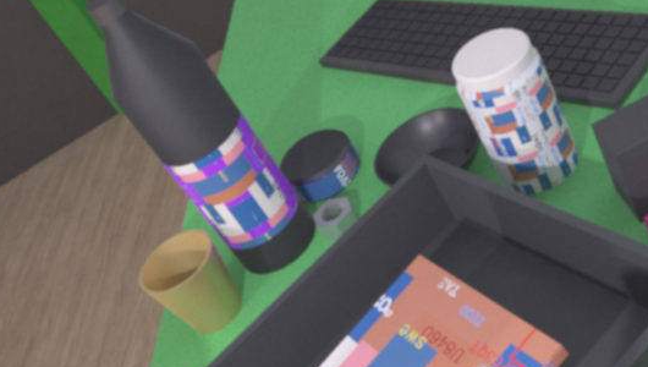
the cup @ 202,291 depth from viewpoint = 883 millimetres
the nut @ 335,218 distance from lens = 959 millimetres
closer to viewer the jar @ 515,110 vs pixel 388,48 = the jar @ 515,110
